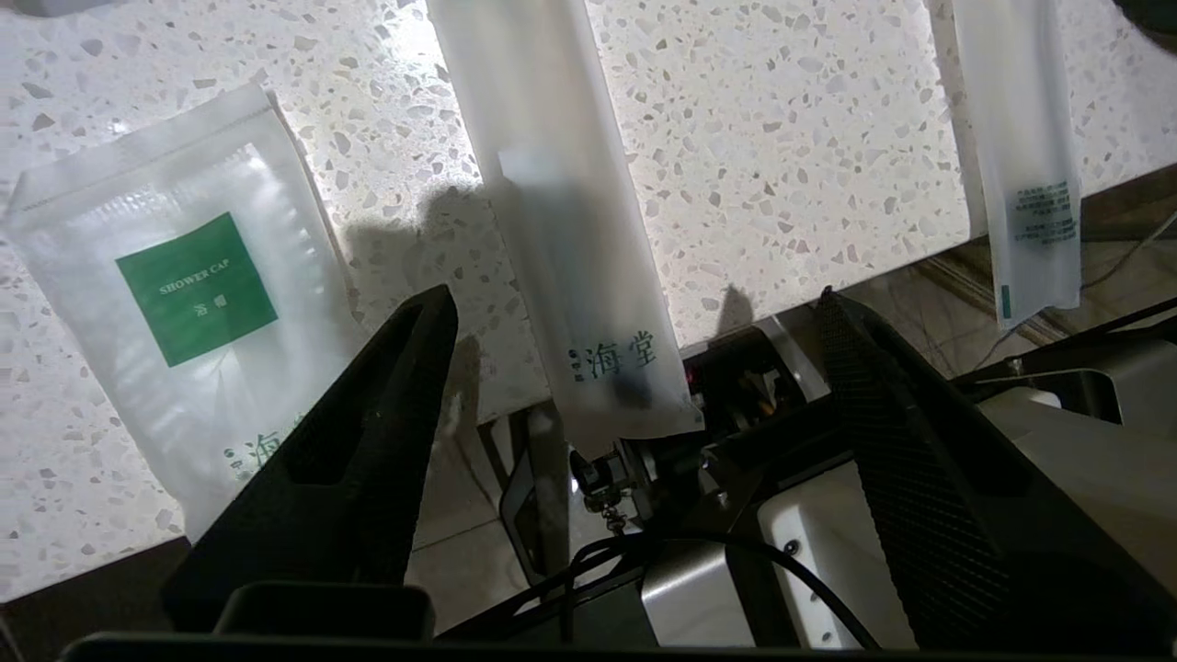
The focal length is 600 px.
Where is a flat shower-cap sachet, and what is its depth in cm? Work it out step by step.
Pixel: (194, 295)
Edges: (90, 368), (324, 224)
Size in pixels = √((324 − 90)² + (368 − 224)²) = 275 px
Actual size ≈ 6.5 cm
Distance = focal length × actual size / size in pixels = 600 × 6.5 / 275 = 14.2 cm
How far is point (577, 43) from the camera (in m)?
0.150
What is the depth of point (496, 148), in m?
0.152
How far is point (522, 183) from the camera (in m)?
0.152
